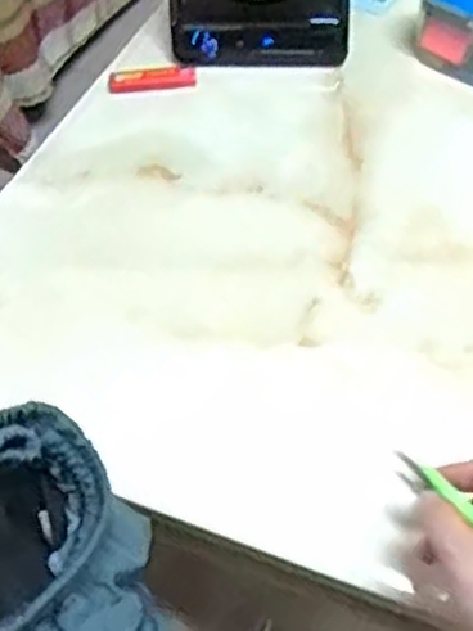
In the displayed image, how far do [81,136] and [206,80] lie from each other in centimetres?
13.5

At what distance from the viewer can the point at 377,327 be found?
63.7 cm

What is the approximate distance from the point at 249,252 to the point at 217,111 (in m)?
0.189

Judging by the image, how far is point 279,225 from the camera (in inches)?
27.51

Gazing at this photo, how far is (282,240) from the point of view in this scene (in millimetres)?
687

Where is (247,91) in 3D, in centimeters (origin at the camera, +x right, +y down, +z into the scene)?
(1.1, -20.6, 82.3)

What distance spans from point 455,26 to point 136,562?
552 millimetres

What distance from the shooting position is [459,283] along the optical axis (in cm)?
66.0

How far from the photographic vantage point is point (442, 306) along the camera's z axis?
647mm

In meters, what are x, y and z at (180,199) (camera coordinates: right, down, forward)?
(-0.045, -0.093, 0.721)

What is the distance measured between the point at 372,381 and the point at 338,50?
369 mm

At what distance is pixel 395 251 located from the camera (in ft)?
2.235

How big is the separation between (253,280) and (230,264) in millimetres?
24

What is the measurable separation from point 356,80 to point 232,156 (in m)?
0.145

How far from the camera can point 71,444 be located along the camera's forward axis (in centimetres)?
46.8

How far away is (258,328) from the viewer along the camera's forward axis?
0.644m

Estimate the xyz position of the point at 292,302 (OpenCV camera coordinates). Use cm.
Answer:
(4.1, -0.9, 65.1)

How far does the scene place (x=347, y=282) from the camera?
0.660 m
